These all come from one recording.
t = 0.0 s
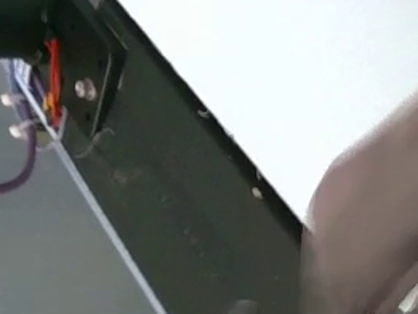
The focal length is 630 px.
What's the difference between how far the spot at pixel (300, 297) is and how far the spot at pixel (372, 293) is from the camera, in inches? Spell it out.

six inches

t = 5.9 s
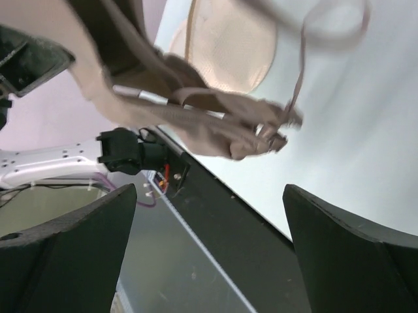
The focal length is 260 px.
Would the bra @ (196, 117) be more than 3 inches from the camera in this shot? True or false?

true

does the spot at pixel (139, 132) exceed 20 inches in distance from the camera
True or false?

true

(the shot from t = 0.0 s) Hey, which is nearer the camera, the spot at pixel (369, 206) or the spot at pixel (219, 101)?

the spot at pixel (369, 206)

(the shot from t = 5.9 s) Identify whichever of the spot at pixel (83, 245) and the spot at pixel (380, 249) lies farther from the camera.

the spot at pixel (83, 245)

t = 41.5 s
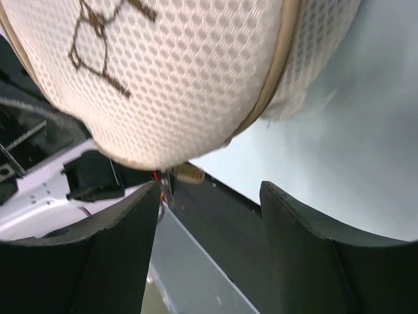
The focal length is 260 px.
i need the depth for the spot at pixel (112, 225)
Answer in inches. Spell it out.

three inches

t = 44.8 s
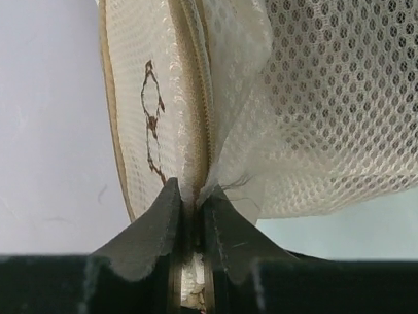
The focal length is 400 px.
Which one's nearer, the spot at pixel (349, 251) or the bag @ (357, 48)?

the bag @ (357, 48)

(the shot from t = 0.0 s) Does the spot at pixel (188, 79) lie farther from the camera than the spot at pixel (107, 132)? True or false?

false

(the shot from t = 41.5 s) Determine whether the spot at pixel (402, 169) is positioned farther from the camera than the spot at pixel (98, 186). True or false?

false

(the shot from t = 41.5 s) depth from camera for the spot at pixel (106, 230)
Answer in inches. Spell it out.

three inches

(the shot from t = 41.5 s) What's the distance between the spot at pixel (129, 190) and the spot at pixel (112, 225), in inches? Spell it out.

sixteen inches

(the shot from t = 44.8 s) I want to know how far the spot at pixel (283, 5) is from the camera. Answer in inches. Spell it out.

five inches

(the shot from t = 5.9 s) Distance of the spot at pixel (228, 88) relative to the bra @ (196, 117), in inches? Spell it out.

thirteen inches

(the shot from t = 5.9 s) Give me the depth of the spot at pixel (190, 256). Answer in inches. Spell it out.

twenty inches

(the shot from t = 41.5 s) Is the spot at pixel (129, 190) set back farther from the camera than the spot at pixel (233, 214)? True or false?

true

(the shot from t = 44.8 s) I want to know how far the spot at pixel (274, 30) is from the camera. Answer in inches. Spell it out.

five inches

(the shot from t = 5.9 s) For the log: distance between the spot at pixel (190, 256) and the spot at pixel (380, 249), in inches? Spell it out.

nineteen inches

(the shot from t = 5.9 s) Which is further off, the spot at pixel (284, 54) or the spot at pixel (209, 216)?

the spot at pixel (209, 216)

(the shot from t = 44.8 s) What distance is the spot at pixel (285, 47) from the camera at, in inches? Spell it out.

five inches

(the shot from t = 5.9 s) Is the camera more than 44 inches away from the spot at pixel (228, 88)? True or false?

false

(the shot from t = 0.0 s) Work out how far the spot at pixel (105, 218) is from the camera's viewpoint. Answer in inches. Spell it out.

seventeen inches

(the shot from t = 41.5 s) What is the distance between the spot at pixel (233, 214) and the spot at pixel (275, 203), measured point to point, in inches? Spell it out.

seven inches

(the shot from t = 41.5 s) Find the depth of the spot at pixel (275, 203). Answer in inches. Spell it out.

five inches

